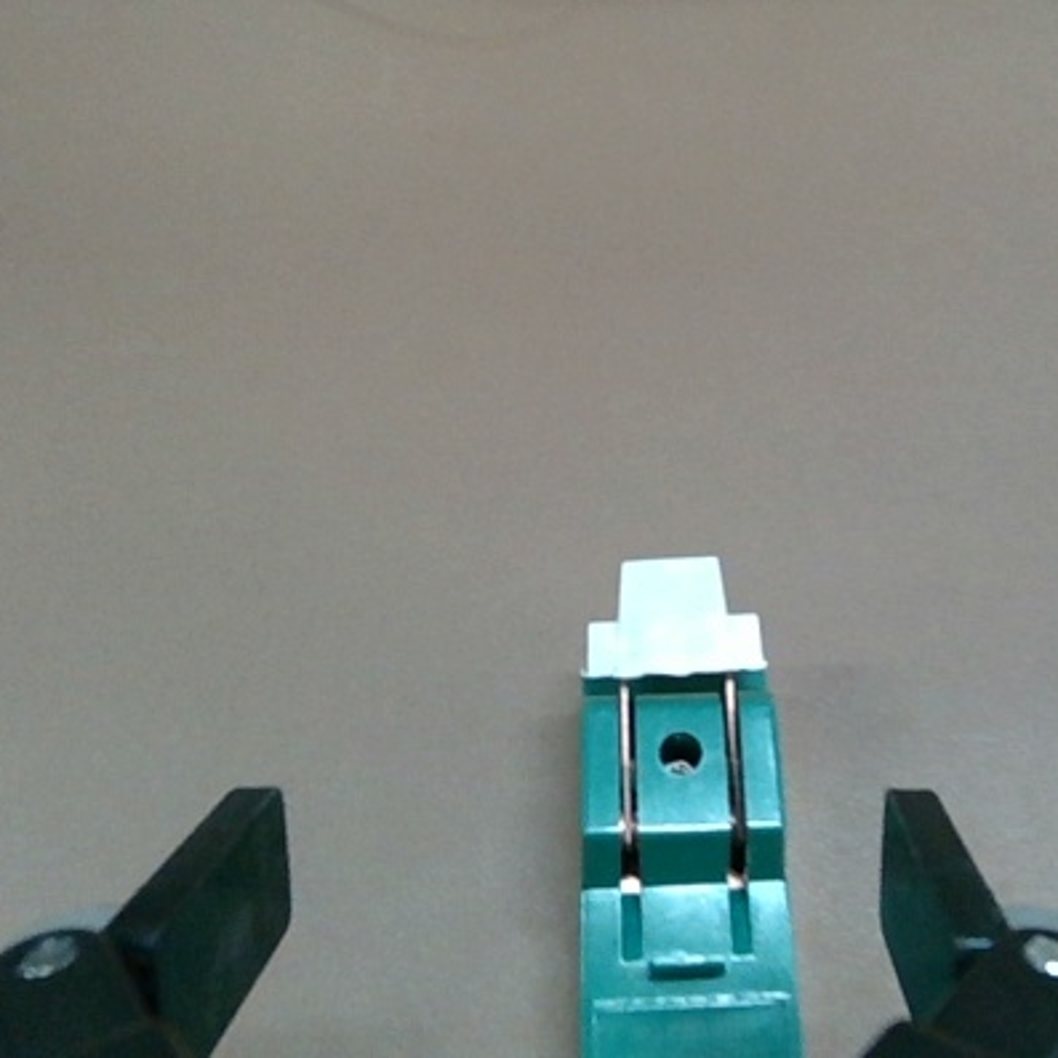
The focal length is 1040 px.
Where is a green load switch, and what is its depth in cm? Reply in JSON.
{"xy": [691, 1000], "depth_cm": 20.0}
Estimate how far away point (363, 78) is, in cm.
39.7
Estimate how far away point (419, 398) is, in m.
0.316
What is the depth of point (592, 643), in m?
0.223
